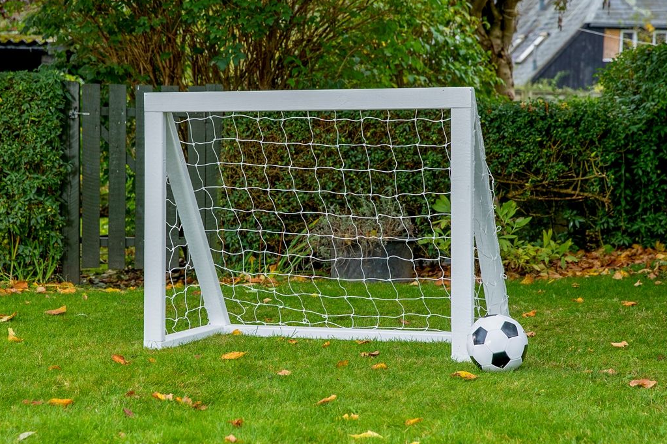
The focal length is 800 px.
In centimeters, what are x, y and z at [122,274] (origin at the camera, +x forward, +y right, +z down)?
(798, -212, 53)

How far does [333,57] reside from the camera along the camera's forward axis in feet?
27.3

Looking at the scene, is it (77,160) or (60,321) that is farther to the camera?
(77,160)

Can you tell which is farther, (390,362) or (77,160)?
(77,160)

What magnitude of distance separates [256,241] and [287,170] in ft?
2.49

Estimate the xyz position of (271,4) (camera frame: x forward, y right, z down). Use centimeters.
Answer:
(734, -57, -200)

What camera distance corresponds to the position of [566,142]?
8.24 metres

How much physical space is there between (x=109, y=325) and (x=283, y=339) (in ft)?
3.96

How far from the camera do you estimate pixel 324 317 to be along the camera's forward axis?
5.75 metres

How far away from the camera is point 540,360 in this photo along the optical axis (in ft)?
14.3

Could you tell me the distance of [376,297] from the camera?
6.56 m

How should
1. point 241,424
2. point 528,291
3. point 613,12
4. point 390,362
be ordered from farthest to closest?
point 613,12
point 528,291
point 390,362
point 241,424

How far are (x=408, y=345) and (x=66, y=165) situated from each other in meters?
3.83

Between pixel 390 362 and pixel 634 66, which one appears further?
pixel 634 66

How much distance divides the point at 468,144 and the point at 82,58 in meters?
5.48

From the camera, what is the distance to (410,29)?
8528 mm

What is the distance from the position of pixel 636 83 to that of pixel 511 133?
5.37ft

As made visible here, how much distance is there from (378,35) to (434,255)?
229cm

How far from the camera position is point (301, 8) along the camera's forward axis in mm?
7835

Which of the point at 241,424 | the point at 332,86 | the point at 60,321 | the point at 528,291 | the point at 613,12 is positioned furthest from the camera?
the point at 613,12

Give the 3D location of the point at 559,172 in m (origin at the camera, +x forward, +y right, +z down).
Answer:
(8.30, 2.36, -0.52)

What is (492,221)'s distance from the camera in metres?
4.92

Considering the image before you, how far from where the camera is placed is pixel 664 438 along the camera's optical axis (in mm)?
3005
